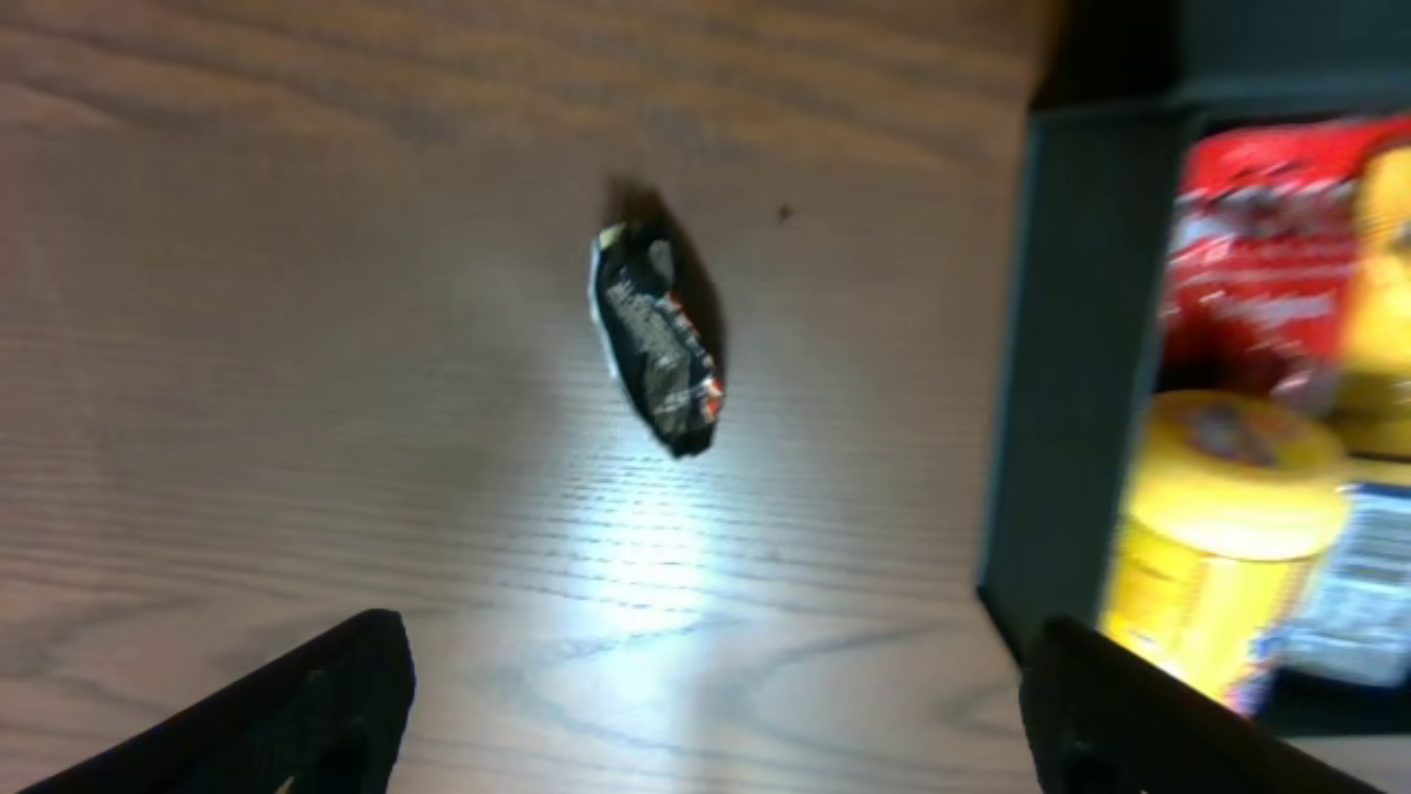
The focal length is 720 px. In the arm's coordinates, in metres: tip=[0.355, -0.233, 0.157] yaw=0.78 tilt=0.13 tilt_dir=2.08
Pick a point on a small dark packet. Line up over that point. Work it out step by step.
Small dark packet: pixel (658, 360)
Going straight down, the gripper lands at: (693, 360)
Gap right in the image ≈ -0.011 m
Gap up in the image ≈ -0.001 m
Image right, in the arm's axes = (cos(yaw), sin(yaw)) = (cos(0.78), sin(0.78)) = (0.711, 0.703)
Image up, in the arm's axes = (-sin(yaw), cos(yaw)) = (-0.703, 0.711)
Move = gap right · image right + gap up · image up = -0.011 · (0.711, 0.703) + (-0.001) · (-0.703, 0.711) = (-0.007, -0.008) m
New position = tip + move = (0.355, -0.233) + (-0.007, -0.008) = (0.348, -0.241) m
Length of the move = √((-0.007)² + (-0.008)²) = 0.011 m
Lined up before the move (within 0.02 m)? 0.011 < 0.02, so yes
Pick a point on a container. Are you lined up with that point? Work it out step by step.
Container: pixel (1237, 503)
Going straight down, the gripper lands at: (693, 360)
Gap right in the image ≈ 0.132 m
Gap up in the image ≈ -0.016 m
Image right, in the arm's axes = (cos(yaw), sin(yaw)) = (cos(0.78), sin(0.78)) = (0.711, 0.703)
Image up, in the arm's axes = (-sin(yaw), cos(yaw)) = (-0.703, 0.711)
Move = gap right · image right + gap up · image up = 0.132 · (0.711, 0.703) + (-0.016) · (-0.703, 0.711) = (0.105, 0.081) m
New position = tip + move = (0.355, -0.233) + (0.105, 0.081) = (0.460, -0.152) m
Length of the move = √(0.105² + 0.081²) = 0.133 m
Lined up (within 0.02 m)? 0.133 ≥ 0.02, so no
